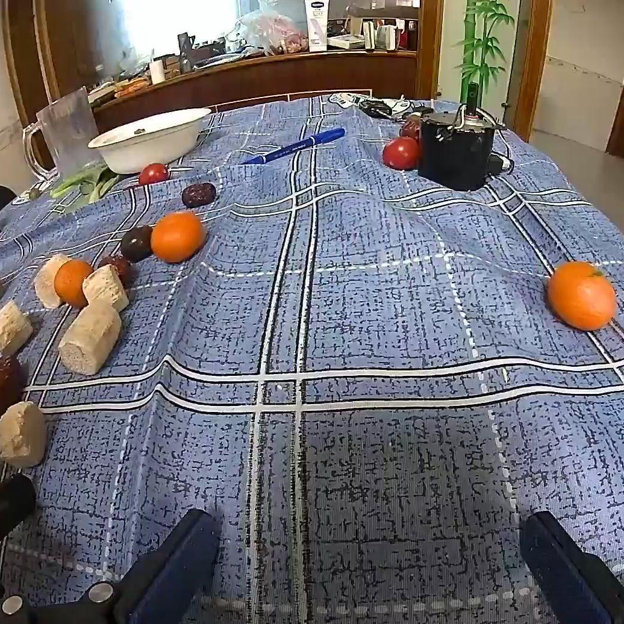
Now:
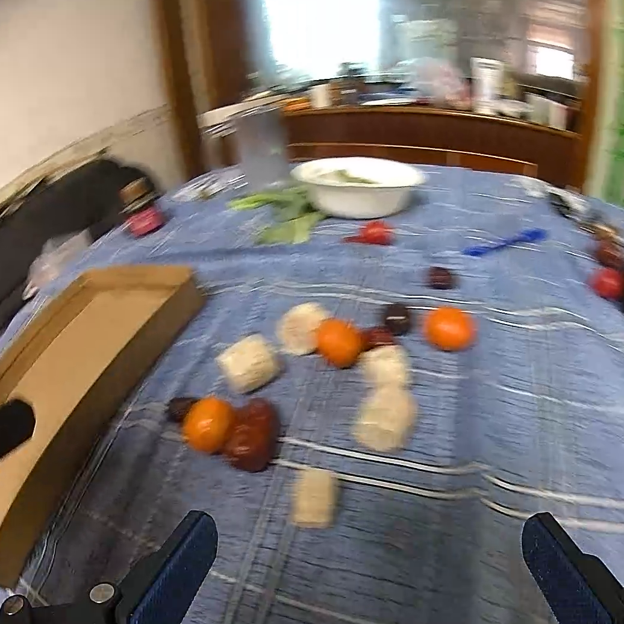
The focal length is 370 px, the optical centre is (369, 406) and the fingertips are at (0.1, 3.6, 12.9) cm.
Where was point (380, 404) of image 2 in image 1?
[75, 323]
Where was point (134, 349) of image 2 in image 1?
out of view
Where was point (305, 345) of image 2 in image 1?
[54, 296]
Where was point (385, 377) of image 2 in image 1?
[89, 297]
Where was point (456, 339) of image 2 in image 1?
[181, 240]
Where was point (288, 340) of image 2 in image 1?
[42, 296]
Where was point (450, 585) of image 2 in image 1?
[126, 508]
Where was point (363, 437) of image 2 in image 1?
[68, 363]
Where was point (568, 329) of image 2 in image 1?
[333, 200]
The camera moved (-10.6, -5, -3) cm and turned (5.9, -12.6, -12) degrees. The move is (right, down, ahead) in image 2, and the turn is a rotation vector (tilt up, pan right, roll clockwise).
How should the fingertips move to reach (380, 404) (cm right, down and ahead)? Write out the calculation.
Match in image 1: (75, 323)
Lens distortion: too large to triangulate
Depth ≈ 19.8 cm
Right of the camera = (x − centre x) × depth ÷ focal length = (380 − 369) × 19.8 ÷ 370 = 0.6 cm
Down from the camera = (y − centre y) × depth ÷ focal length = (404 − 406) × 19.8 ÷ 370 = -0.1 cm
From the fingertips = (right, down, depth) − fingertips = (0.6, -0.1, 19.8) − (0.1, 3.6, 12.9) = (0.5, -3.7, 6.9) cm
Between the fingers? no
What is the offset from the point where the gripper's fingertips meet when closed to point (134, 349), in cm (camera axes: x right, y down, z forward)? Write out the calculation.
Match in image 1: out of view, so can't triangulate
Depth ≈ 23.6 cm
Right of the camera ≈ -17.7 cm
Down from the camera ≈ -4.3 cm
From the fingertips = (right, down, depth) − fingertips = (-17.7, -4.3, 23.6) − (0.1, 3.6, 12.9) = (-17.8, -7.9, 10.7) cm
Between the fingers? no
